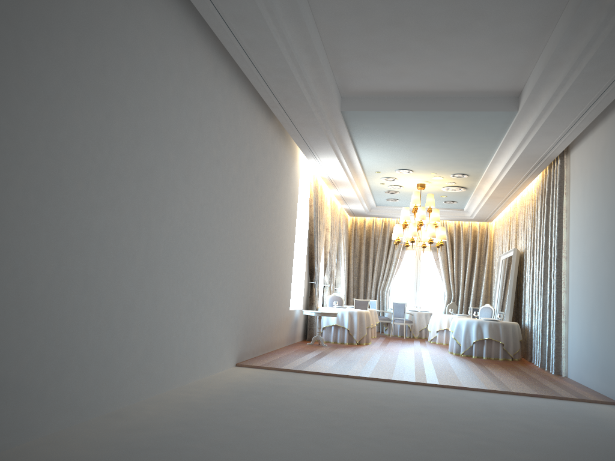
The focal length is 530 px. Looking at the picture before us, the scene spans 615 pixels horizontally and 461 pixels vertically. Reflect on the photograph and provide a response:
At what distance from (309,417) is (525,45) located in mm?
5400

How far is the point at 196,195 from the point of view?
642cm

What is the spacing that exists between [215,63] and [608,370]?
6.87 metres

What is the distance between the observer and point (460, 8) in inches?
244

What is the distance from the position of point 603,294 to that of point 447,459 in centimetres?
512

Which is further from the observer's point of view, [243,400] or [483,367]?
[483,367]

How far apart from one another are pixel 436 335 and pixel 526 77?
30.2ft

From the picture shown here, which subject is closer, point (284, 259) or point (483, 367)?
point (483, 367)

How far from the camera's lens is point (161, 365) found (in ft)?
18.8

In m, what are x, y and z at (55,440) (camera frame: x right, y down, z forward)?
(-1.82, 1.52, 3.85)

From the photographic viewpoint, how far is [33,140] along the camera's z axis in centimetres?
366

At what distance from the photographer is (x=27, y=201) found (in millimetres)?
3641

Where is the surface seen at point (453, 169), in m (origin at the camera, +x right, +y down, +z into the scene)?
(3.47, -1.45, 12.65)

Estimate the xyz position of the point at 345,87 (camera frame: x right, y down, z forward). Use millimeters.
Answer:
(620, -2357, 8802)

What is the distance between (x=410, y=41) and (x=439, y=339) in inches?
402

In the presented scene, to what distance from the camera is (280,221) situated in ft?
34.3

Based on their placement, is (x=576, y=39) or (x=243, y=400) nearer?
(x=243, y=400)

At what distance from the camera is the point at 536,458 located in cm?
426

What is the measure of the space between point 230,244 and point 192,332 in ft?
5.32

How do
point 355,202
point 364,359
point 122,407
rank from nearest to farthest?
1. point 122,407
2. point 364,359
3. point 355,202

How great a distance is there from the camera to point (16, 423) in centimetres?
364

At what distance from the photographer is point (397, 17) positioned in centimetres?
648

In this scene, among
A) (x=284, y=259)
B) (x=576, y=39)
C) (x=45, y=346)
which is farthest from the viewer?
(x=284, y=259)
